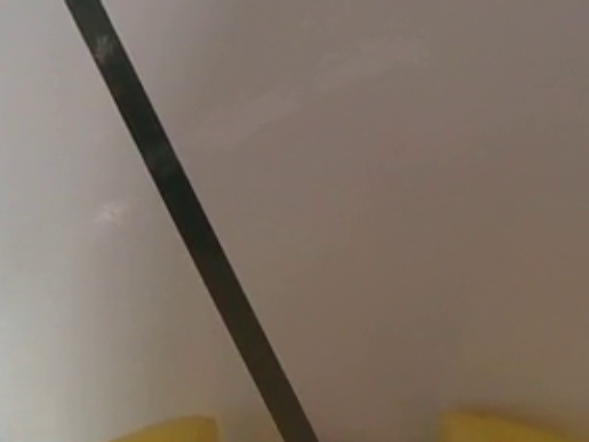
Q1. What's the distance from my viewpoint to the spot at pixel (11,211)?
A) 65 mm B) 150 mm C) 99 mm
A1. C) 99 mm

Q2. What distance is there between the spot at pixel (394,57) and the spot at pixel (359,94)? A rough figure will do.
A2. 5 mm

Q3. How far off is the spot at pixel (359,94) from whoever took this picture?
A) 85 mm B) 53 mm
A3. A) 85 mm

Q4. How far off is the spot at pixel (535,155) from whoever took this picture?
A) 55 mm B) 124 mm C) 36 mm D) 82 mm
A4. D) 82 mm

Q5. Guess how far the spot at pixel (321,84) is from the lens.
A) 86 mm B) 52 mm C) 31 mm D) 142 mm
A5. A) 86 mm

